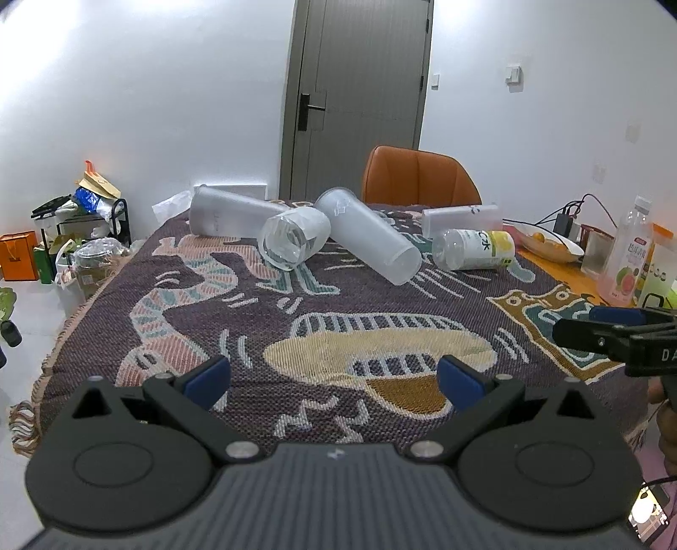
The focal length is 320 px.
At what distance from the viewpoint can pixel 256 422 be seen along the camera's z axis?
0.630 feet

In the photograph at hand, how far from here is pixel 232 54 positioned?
1.356 metres

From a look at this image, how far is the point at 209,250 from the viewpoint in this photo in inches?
16.04

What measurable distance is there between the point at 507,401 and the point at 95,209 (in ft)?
6.351

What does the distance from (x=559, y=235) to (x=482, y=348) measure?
24.91 inches

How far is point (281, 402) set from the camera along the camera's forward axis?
0.212 metres

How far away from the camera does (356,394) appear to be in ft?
0.745

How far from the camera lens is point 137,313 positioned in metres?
0.273

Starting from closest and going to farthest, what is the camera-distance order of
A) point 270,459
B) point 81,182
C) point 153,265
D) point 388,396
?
point 270,459, point 388,396, point 153,265, point 81,182

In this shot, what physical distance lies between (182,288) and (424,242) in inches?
15.95

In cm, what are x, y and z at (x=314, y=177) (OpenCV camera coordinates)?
(-12.5, -63.8, 182.7)

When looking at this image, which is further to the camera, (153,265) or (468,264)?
(468,264)

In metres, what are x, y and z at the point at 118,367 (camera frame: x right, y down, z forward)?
(-0.176, 0.069, 0.204)

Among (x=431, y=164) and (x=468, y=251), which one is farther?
(x=431, y=164)

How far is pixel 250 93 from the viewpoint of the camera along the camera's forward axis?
1.499 meters

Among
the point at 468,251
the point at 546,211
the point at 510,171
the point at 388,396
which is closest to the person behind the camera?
the point at 388,396

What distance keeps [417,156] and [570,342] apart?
1014mm

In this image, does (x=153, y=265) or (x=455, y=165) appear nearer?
(x=153, y=265)

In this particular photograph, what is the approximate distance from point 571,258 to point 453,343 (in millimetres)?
524

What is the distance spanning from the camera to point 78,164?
4.473ft

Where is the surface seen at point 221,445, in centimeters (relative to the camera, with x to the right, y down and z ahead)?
(-2.5, 3.6, 5.9)

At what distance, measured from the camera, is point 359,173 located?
1.880 meters

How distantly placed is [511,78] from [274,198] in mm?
1455
